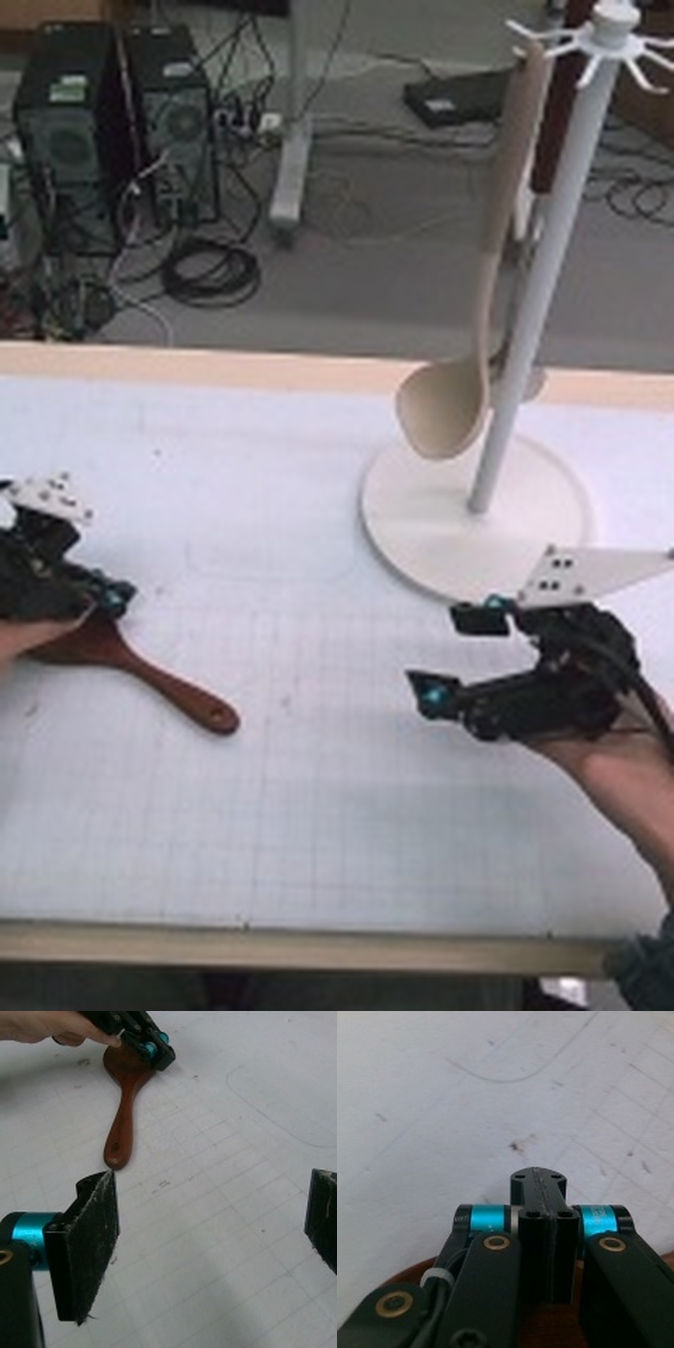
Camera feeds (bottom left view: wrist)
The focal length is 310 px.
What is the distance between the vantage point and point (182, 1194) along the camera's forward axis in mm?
232

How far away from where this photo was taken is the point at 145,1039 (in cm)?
30.8

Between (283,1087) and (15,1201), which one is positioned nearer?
(15,1201)

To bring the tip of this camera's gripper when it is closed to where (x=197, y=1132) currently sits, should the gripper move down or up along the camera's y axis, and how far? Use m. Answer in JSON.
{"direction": "up", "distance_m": 0.048}

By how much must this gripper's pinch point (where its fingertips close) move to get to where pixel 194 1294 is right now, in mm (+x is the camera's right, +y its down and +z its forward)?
(2, 63, 71)

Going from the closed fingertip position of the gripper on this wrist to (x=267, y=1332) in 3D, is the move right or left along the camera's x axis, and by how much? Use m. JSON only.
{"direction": "right", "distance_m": 0.040}

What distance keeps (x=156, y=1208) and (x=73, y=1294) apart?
0.157 m

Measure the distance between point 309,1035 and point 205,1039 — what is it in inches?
4.75

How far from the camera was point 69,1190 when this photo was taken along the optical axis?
25.6 cm

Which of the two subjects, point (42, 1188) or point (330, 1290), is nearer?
point (330, 1290)

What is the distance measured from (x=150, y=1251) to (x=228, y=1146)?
0.359 ft

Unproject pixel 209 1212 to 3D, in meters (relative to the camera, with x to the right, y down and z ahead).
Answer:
(0.030, 0.024, 0.217)

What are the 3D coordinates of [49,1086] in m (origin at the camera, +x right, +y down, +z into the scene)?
(-0.142, -0.112, 0.370)

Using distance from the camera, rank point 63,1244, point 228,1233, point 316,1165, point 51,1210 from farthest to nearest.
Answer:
point 51,1210, point 316,1165, point 228,1233, point 63,1244

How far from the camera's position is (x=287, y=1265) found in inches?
7.21

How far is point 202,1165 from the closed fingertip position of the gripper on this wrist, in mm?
136

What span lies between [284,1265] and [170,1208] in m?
0.087

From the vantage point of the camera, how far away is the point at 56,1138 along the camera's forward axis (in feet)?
0.995

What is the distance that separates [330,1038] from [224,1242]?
27.7 cm

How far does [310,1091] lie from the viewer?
279 mm

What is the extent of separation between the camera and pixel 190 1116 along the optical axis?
0.287 meters

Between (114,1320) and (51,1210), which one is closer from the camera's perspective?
(114,1320)

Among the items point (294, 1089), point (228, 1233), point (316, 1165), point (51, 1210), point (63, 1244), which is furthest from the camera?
point (294, 1089)

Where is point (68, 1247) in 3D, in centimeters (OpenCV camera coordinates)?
(-2.2, 1.5, 6.9)

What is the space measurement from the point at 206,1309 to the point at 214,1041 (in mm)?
313

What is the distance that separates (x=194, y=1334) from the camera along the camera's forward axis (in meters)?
0.169

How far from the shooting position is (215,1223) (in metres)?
0.210
